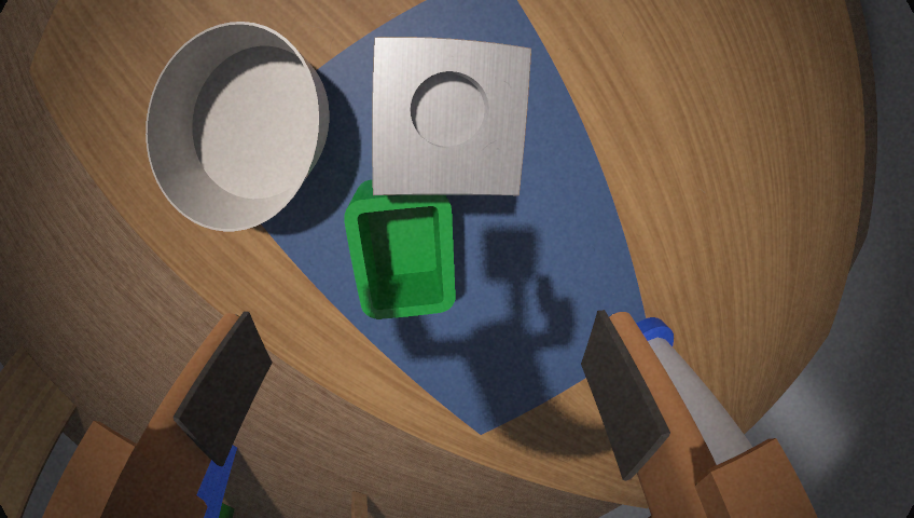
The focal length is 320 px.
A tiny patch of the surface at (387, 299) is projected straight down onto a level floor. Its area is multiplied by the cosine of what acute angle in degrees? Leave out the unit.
90
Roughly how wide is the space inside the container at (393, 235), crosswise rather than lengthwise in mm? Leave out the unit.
42
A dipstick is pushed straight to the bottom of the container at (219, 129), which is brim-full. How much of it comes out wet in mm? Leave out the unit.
44
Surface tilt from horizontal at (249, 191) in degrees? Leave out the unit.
0
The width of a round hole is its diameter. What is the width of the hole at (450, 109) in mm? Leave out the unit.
33
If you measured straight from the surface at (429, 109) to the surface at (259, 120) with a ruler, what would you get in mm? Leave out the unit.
122
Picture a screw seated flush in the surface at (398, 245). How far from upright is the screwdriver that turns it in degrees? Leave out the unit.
0
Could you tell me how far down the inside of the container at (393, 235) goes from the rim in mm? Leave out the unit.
41
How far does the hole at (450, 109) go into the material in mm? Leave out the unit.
8
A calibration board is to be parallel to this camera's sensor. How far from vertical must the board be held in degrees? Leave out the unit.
62
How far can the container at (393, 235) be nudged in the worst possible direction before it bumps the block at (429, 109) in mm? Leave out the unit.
5
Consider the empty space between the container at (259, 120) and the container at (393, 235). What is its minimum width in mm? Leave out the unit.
27
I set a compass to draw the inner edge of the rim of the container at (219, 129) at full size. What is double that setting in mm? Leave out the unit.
112
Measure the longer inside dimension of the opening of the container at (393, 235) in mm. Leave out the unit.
60
